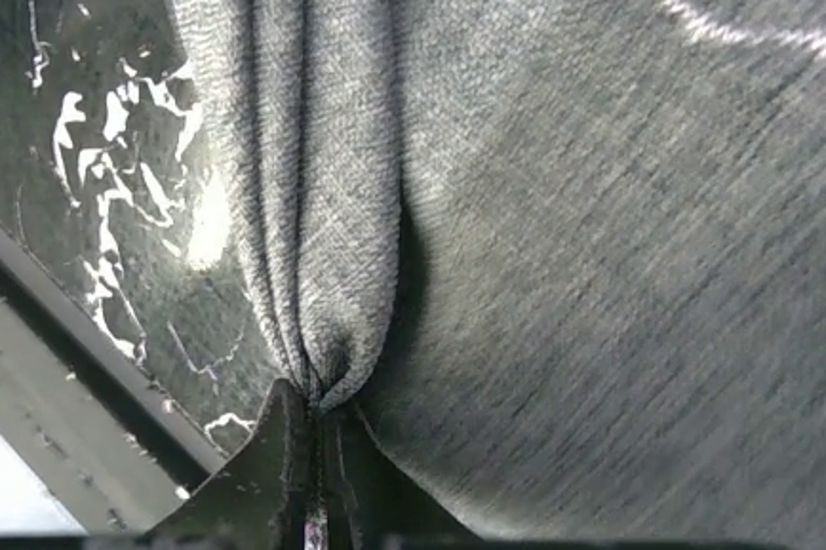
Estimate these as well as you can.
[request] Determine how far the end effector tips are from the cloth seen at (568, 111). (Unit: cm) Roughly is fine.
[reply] 7
